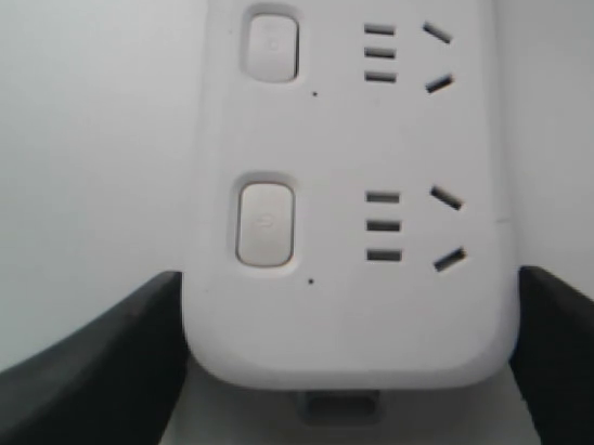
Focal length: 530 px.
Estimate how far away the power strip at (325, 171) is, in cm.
11.5
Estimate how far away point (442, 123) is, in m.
0.120
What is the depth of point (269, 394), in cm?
12.6
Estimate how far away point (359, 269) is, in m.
0.107
